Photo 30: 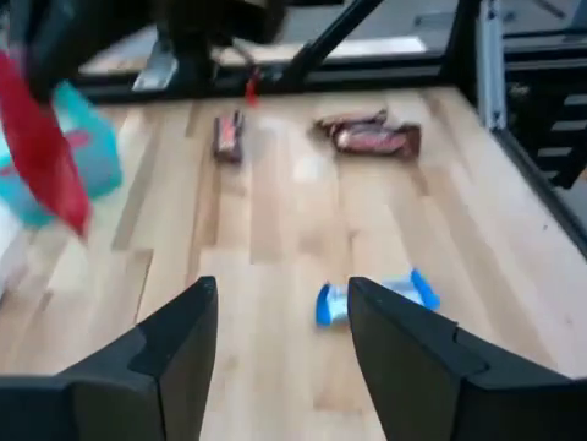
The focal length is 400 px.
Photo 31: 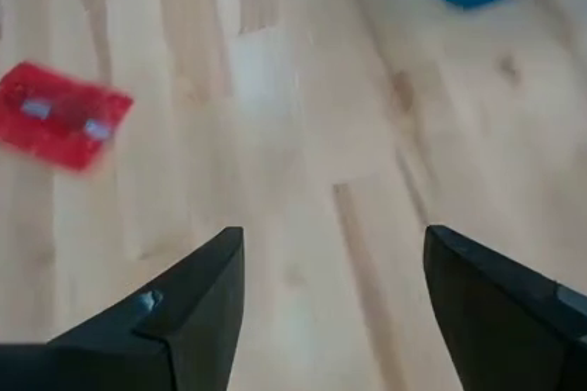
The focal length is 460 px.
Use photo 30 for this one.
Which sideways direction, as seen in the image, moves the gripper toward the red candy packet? Left.
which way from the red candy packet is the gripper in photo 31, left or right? Right.
